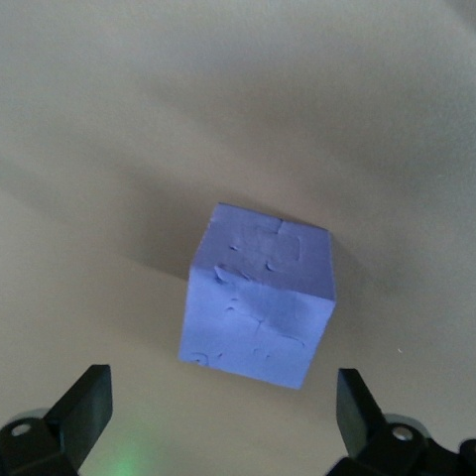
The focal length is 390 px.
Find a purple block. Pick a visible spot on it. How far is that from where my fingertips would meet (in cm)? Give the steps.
Where the fingertips would meet: at (224, 387), depth: about 16.4 cm
Purple block: at (262, 295), depth: about 16.2 cm
Forward = object depth - fingertip depth = 16.2 - 16.4 = -0.2 cm
Right of the fingertips: about 1.6 cm
Down from the fingertips: about -4.0 cm
Straight-line distance = sqrt(forward^2 + right^2 + down^2) = sqrt((-0.2)^2 + 1.6^2 + (-4.0)^2) = 4.3 cm
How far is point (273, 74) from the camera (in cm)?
17.1
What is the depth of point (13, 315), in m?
0.279
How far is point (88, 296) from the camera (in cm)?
25.8
